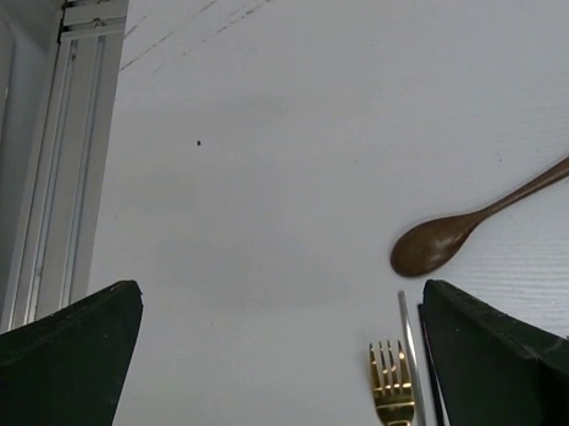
Input: Looking at this photo, what's the depth of the brown wooden spoon @ (440, 238)?
A) 17 cm B) 31 cm C) 56 cm
Output: B
Input: How far away from the viewer does the aluminium rail @ (50, 183) sit?
A) 43 cm B) 70 cm
Output: A
Input: Which is closest to the camera between point (71, 381) and point (337, 311)?
A) point (337, 311) B) point (71, 381)
Output: B
Input: Point (87, 71) — depth?
A) 46 cm B) 27 cm C) 10 cm D) 16 cm
Output: A
Input: Judging from the image, how far is the brown wooden spoon @ (440, 238) from the aluminium rail @ (50, 183)?
A) 34 cm B) 16 cm C) 11 cm D) 23 cm
Output: A
Input: Find the depth of point (341, 230).
A) 34 cm B) 19 cm
Output: A
Input: Where along the depth axis is point (526, 92), counting from the camera?
A) 34 cm B) 62 cm
Output: A
